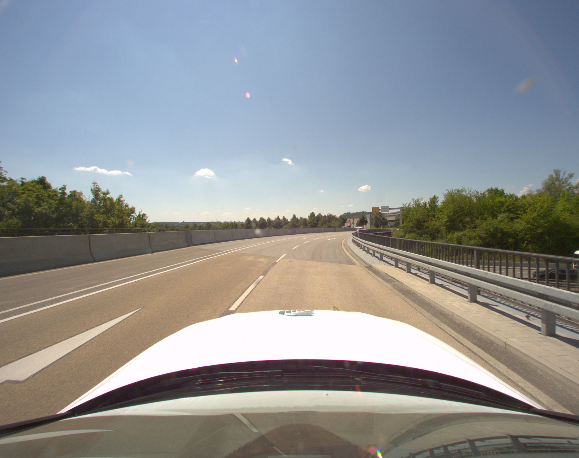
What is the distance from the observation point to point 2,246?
22.7 feet

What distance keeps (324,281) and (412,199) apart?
6341cm

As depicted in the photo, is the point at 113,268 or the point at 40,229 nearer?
the point at 113,268

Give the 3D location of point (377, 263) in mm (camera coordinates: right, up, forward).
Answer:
(3486, -1449, 9009)

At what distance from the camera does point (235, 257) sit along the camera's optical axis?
1110cm

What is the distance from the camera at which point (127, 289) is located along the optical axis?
5.39 metres

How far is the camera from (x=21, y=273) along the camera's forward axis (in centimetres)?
714

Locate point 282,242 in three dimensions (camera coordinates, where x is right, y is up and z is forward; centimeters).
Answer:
(-115, -152, 2197)

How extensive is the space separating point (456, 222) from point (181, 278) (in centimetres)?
6022

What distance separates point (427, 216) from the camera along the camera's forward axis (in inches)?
2311

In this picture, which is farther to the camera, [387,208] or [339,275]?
[387,208]

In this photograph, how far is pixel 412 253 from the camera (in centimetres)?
750

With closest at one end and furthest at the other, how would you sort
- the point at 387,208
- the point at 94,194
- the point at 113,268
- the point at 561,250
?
the point at 113,268
the point at 94,194
the point at 561,250
the point at 387,208

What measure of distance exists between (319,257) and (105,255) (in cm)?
1042

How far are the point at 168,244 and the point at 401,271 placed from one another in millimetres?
14275

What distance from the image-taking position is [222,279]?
6582mm

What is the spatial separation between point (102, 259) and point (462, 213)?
6075 cm

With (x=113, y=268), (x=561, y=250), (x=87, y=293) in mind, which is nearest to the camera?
(x=87, y=293)

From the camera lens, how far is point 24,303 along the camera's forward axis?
4.39 meters

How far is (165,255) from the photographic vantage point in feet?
39.7

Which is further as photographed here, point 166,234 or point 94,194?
point 94,194

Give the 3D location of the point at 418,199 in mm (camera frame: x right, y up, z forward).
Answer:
(34456, 7795, 59893)

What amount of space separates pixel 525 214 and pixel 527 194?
9.13 meters
